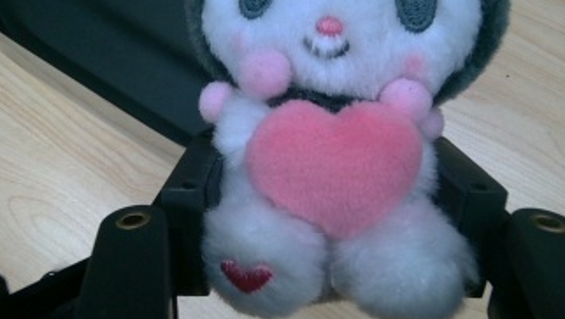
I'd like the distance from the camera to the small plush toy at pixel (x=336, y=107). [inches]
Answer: 3.2
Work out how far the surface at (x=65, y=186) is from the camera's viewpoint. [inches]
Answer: 10.1
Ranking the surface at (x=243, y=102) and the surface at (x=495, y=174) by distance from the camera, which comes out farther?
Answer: surface at (x=495, y=174)
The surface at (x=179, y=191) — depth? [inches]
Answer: 3.0
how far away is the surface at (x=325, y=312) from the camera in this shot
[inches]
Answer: 9.3
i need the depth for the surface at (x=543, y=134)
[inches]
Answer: 9.7
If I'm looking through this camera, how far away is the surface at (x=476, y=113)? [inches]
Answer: 9.9
